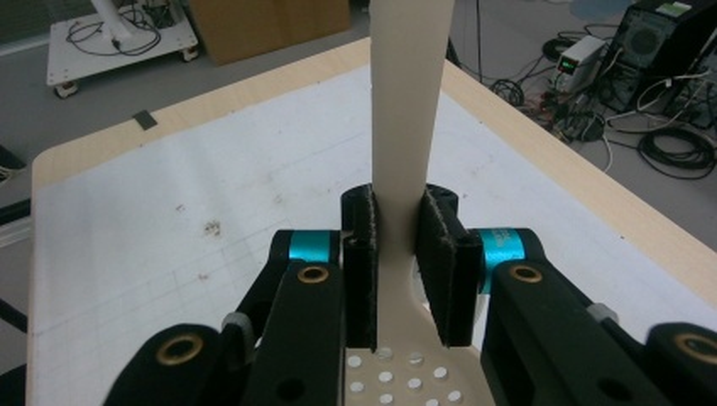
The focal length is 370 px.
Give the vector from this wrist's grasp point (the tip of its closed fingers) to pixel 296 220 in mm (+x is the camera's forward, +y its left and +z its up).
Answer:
(263, 72, -12)

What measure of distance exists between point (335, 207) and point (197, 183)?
0.544 ft

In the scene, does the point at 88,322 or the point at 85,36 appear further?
the point at 85,36

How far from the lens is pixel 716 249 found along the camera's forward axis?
104.7 centimetres

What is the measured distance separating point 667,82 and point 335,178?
139.0 cm

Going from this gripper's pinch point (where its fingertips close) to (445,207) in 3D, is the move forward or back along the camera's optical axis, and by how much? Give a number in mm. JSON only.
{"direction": "back", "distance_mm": 22}

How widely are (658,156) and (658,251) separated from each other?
48.36 inches

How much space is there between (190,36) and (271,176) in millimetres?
1715

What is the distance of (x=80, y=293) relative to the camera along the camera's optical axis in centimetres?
33.9

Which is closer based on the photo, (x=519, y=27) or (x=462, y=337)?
(x=462, y=337)

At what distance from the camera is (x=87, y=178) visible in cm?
43.5

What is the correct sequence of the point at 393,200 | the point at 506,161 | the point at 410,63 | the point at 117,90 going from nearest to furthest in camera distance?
the point at 410,63, the point at 393,200, the point at 506,161, the point at 117,90

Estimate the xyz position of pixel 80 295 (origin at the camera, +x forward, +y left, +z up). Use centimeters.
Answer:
(33.9, 25.8, -8.6)

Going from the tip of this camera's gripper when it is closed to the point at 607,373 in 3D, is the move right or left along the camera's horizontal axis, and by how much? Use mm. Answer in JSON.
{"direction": "right", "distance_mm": 22}

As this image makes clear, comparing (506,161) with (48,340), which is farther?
(506,161)

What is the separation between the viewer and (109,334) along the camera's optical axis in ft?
1.03

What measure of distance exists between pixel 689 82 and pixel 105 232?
1743mm

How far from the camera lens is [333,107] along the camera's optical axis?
1.612ft

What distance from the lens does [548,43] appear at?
1779 millimetres

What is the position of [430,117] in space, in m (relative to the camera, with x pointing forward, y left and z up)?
(0.080, -0.016, 0.019)

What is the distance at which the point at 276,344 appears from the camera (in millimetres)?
51

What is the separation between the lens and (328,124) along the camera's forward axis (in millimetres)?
470

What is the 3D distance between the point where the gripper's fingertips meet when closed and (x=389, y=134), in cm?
3.7

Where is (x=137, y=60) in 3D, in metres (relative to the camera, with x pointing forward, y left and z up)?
(1.670, 1.009, 0.652)

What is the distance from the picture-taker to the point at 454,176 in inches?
15.77

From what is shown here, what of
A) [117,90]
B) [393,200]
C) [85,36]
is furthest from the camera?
[85,36]

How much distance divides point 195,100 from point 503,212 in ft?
1.49
